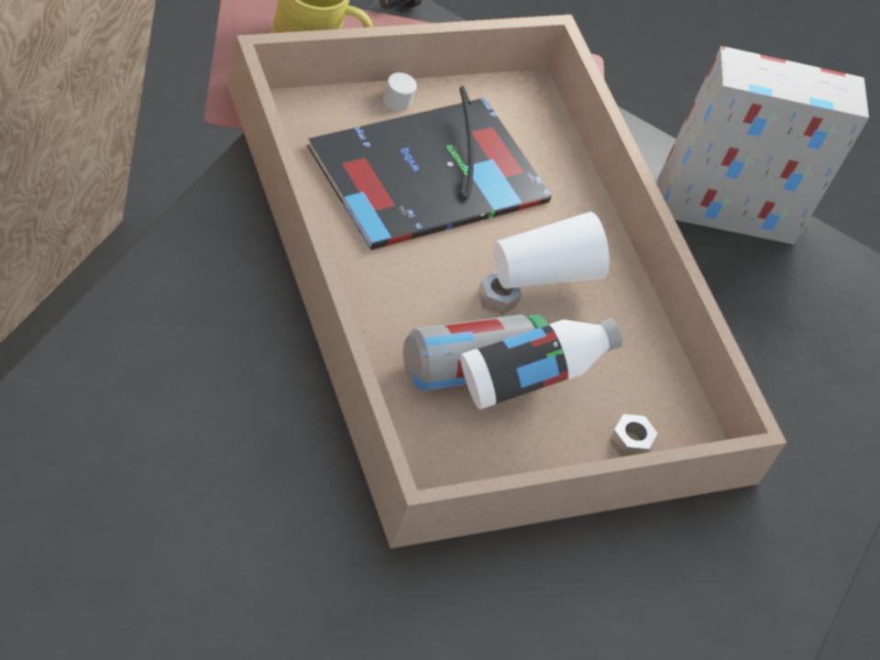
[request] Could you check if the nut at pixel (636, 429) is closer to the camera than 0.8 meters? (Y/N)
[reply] N.
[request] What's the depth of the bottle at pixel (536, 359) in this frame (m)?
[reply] 1.76 meters.
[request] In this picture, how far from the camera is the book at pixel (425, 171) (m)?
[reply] 2.00 meters.
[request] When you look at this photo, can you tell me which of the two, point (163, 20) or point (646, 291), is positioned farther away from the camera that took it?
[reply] Point (163, 20).
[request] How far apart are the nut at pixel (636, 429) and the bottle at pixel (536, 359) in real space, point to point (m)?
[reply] 0.16 meters.
